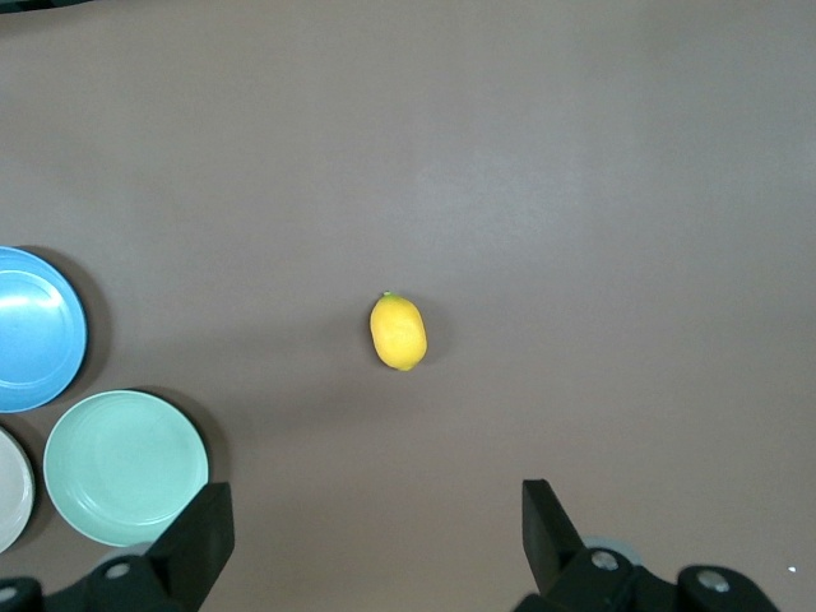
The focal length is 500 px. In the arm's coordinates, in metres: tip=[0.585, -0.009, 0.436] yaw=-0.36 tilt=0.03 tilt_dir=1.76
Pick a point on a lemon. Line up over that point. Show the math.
Lemon: at (398, 330)
Going straight down, the gripper lands at: (403, 333)
Gap right in the image ≈ -0.005 m
Gap up in the image ≈ 0.002 m
Image right, in the arm's axes = (cos(yaw), sin(yaw)) = (cos(-0.36), sin(-0.36)) = (0.936, -0.352)
Image up, in the arm's axes = (-sin(yaw), cos(yaw)) = (0.352, 0.936)
Move = gap right * image right + gap up * image up = -0.005 * (0.936, -0.352) + 0.002 * (0.352, 0.936) = (-0.004, 0.004) m
New position = tip + move = (0.585, -0.009) + (-0.004, 0.004) = (0.581, -0.005) m
Length of the move = sqrt((-0.004)^2 + 0.004^2) = 0.006 m
Lined up to begin with (within 0.02 m)? 0.006 < 0.02, so yes
